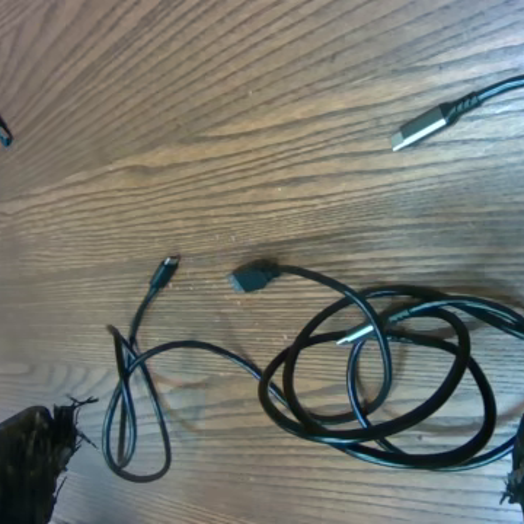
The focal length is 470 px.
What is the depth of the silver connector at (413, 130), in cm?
21.1
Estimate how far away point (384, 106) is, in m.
0.23
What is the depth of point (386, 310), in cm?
25.5
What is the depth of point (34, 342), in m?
0.47
